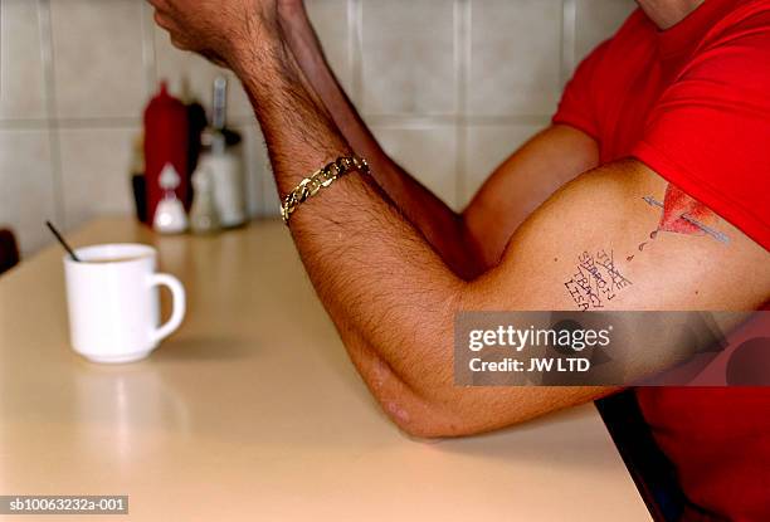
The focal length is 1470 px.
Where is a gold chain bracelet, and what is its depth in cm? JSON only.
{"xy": [320, 183], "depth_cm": 113.9}
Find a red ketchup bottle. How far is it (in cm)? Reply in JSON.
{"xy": [165, 146], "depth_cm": 178.9}
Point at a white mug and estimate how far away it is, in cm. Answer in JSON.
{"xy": [118, 302], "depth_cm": 122.0}
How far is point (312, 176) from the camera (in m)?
1.141
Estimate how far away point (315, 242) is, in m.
1.140
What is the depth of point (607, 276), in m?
1.064
